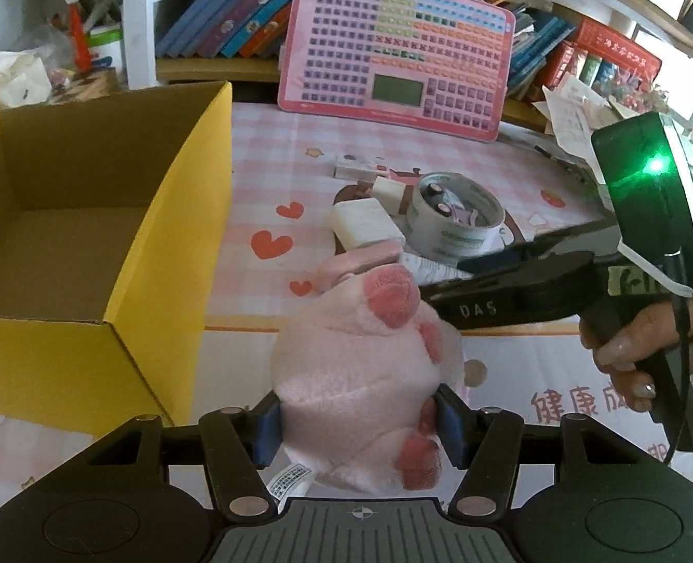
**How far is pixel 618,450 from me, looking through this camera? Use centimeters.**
6.6 centimeters.

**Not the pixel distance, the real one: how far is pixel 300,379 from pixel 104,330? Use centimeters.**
6.7 centimeters.

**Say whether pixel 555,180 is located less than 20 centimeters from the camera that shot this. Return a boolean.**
False

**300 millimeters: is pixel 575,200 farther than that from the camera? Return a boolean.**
True

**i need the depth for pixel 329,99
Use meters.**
0.487 meters.

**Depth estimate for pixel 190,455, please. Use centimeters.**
8.6 centimeters.

